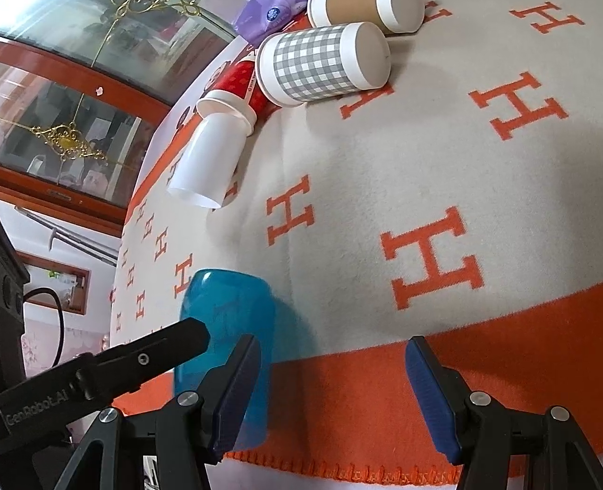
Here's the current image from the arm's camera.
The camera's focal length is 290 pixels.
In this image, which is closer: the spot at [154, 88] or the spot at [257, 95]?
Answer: The spot at [257, 95]
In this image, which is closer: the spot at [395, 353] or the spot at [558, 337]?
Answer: The spot at [558, 337]
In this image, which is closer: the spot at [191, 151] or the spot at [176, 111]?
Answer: The spot at [191, 151]
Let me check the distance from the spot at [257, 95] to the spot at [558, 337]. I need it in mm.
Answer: 320 millimeters
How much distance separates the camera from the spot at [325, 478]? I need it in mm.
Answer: 134 millimeters
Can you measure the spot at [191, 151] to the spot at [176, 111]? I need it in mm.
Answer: 572 millimeters
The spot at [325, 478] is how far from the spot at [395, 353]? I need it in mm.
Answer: 94 millimeters
